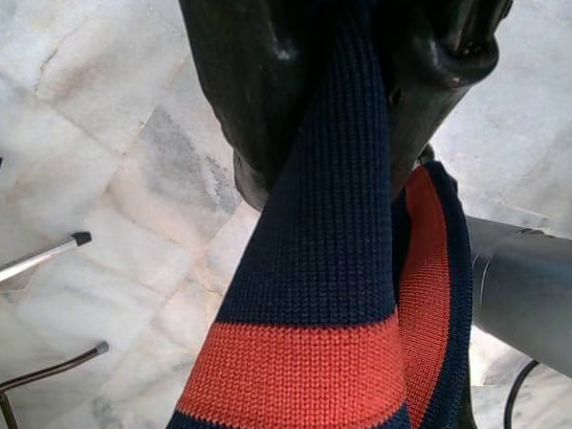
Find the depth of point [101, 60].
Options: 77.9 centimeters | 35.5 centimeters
77.9 centimeters
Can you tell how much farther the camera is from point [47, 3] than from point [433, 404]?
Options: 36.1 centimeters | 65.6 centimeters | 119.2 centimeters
65.6 centimeters
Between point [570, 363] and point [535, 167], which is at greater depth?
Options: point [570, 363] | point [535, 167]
point [535, 167]
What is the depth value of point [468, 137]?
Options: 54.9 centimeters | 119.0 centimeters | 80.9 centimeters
80.9 centimeters
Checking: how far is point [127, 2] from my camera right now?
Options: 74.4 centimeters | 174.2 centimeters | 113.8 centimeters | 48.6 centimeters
74.4 centimeters
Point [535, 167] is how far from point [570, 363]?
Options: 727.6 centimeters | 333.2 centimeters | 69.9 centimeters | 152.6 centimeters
69.9 centimeters
